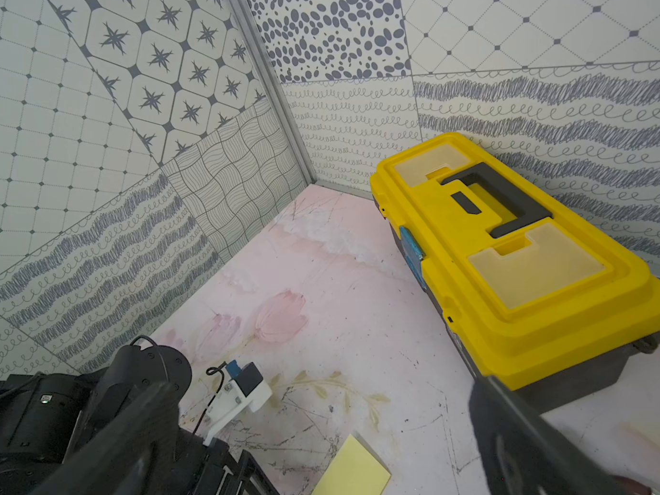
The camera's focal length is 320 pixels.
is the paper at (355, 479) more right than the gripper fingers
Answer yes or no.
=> Yes.
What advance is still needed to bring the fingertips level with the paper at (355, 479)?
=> I'd say 5.9 in.
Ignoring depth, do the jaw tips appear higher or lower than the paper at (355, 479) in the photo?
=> The jaw tips are higher in the photo.
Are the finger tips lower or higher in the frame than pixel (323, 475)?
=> The finger tips are higher in the frame.
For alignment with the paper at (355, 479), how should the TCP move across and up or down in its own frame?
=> Shift 1.6 in right and 13.9 in down.
